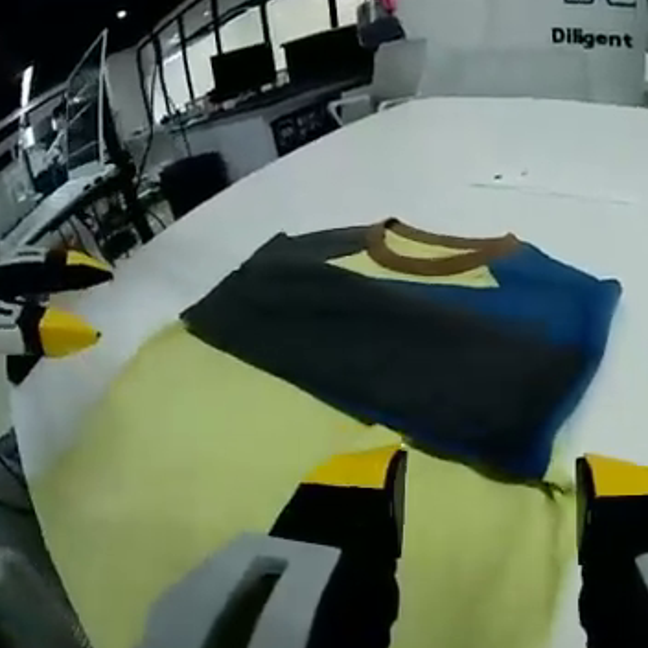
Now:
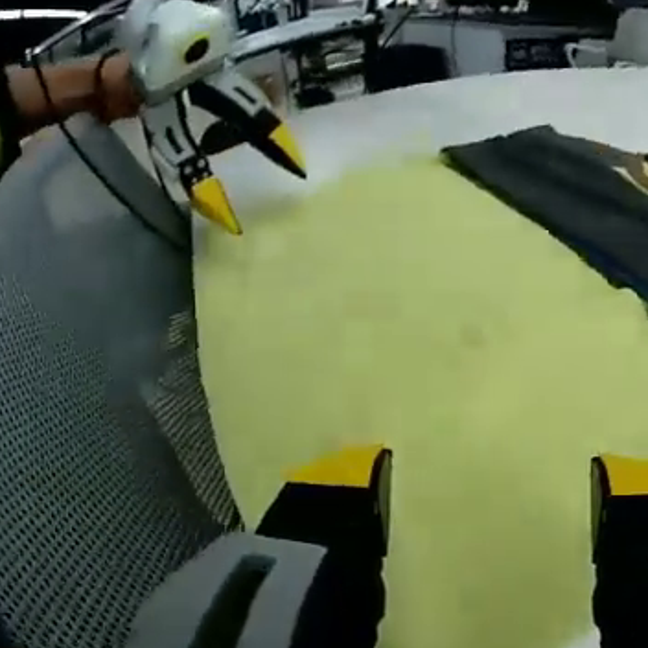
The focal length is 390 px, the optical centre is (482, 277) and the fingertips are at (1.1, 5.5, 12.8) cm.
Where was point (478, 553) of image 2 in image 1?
out of view
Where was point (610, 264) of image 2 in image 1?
[358, 401]
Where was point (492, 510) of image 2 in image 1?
out of view
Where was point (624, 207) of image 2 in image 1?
[368, 312]
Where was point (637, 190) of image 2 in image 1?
[378, 280]
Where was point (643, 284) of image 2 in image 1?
[396, 416]
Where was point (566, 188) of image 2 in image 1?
[304, 318]
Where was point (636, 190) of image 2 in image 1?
[375, 282]
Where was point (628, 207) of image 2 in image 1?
[372, 310]
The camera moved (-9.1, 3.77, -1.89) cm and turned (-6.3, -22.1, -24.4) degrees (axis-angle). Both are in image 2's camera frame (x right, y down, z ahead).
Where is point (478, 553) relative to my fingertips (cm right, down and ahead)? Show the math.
In image 1: out of view, so can't triangulate
Estimated depth ≈ 12.0 cm
Right of the camera ≈ -0.2 cm
Down from the camera ≈ 10.4 cm
From the fingertips = (right, down, depth) - fingertips = (-0.2, 10.4, 12.0) - (1.1, 5.5, 12.8) = (-1.3, 4.9, -0.8) cm
Is that point where the fingertips would close? no
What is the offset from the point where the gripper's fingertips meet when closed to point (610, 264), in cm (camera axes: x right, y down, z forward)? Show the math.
In image 1: (358, 401)
Lens distortion: too large to triangulate
Estimated depth ≈ 24.8 cm
Right of the camera ≈ 8.4 cm
Down from the camera ≈ -0.9 cm
From the fingertips = (right, down, depth) - fingertips = (8.4, -0.9, 24.8) - (1.1, 5.5, 12.8) = (7.3, -6.4, 12.0) cm
Is that point where the fingertips would close? no
